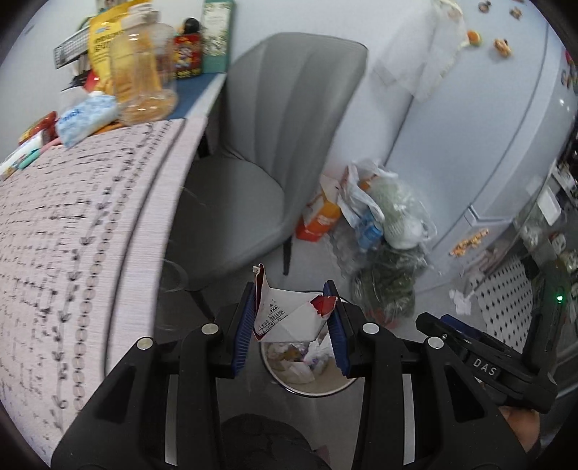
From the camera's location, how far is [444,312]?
94.0 cm

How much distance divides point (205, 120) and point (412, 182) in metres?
0.829

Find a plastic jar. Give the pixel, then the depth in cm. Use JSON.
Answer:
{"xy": [141, 72], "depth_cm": 23.0}

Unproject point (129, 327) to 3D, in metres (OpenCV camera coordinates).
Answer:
(-0.112, 0.067, 0.116)

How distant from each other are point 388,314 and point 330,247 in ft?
1.495

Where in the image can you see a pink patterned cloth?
(54, 253)

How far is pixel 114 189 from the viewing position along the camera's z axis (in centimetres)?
19.1

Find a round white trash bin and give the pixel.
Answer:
(310,388)

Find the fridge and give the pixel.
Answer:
(487, 109)

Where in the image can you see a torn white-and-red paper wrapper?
(285, 318)

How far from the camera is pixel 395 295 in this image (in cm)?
75.8

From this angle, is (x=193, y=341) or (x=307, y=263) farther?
(x=307, y=263)

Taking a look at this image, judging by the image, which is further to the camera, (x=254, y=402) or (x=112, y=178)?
(x=254, y=402)

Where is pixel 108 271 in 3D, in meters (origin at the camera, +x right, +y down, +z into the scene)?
(-0.149, 0.033, 0.136)

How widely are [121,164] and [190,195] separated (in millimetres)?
391

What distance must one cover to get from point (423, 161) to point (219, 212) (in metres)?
0.769

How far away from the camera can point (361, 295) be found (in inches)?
34.06

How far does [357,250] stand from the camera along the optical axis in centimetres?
88.3

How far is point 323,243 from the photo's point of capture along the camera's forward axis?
3.669ft

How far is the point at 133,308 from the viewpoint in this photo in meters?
0.125

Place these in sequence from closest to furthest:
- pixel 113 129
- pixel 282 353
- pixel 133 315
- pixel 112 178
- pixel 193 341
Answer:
pixel 193 341
pixel 133 315
pixel 112 178
pixel 113 129
pixel 282 353

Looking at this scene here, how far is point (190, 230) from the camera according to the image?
0.532m
